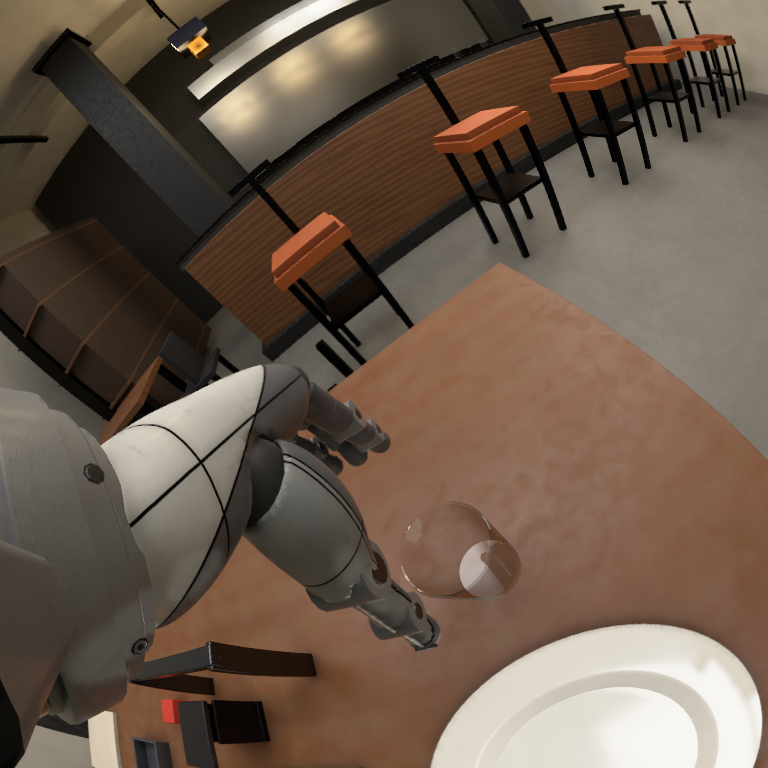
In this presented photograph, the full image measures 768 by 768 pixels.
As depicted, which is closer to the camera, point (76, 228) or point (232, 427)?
point (232, 427)

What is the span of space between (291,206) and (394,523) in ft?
7.865

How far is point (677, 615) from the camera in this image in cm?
15.6

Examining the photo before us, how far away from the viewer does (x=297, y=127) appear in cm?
411.3

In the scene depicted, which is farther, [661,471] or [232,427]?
[661,471]

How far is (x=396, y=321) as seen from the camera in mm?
2071

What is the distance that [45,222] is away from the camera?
3.572 m

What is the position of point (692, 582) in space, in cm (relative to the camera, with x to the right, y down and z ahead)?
(24.8, 15.9, 16.3)

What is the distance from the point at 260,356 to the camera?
301.7 centimetres

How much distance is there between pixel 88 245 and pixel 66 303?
3.832 feet

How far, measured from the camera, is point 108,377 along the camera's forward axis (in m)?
2.341

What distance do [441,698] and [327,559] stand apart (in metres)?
0.281

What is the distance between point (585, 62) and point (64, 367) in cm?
558.2

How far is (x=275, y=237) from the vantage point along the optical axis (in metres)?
2.272

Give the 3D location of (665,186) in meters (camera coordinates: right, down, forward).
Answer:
(1.759, -1.234, 1.384)

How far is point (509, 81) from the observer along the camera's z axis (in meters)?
1.920

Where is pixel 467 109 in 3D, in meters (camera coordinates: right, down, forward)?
(0.650, -2.138, 2.031)

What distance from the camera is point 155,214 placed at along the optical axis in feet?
14.148

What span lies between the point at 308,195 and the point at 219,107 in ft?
11.926

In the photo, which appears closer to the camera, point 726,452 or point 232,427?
point 232,427

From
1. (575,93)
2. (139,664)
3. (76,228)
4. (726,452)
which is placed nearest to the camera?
(139,664)

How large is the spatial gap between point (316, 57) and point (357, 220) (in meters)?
3.959

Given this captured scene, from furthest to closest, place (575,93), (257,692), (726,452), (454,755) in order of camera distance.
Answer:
(575,93) > (257,692) > (726,452) > (454,755)
